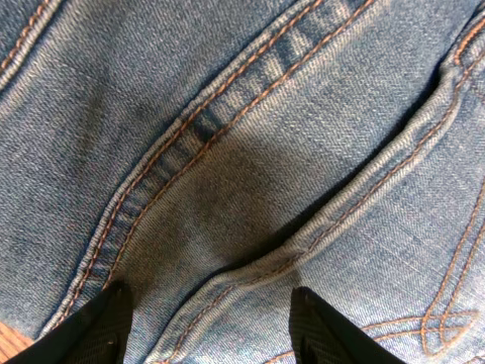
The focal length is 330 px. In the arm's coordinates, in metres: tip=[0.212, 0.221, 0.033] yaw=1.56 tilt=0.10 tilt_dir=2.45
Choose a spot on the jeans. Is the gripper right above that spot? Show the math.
Jeans: at (219, 152)
Going straight down, the gripper lands at: (208, 278)
Offset right in the image ≈ 0.004 m
Offset up in the image ≈ 0.041 m
Image right, in the arm's axes = (cos(yaw), sin(yaw)) = (cos(1.56), sin(1.56)) = (0.011, 1.000)
Image up, in the arm's axes = (-sin(yaw), cos(yaw)) = (-1.000, 0.011)
Move = offset right × image right + offset up × image up = 0.004 × (0.011, 1.000) + 0.041 × (-1.000, 0.011) = (-0.041, 0.004) m
Target = tip + move = (0.212, 0.221) + (-0.041, 0.004) = (0.171, 0.225) m
Length of the move = √((-0.041)² + 0.004²) = 0.041 m
Lined up (within 0.02 m)? 0.041 ≥ 0.02, so no
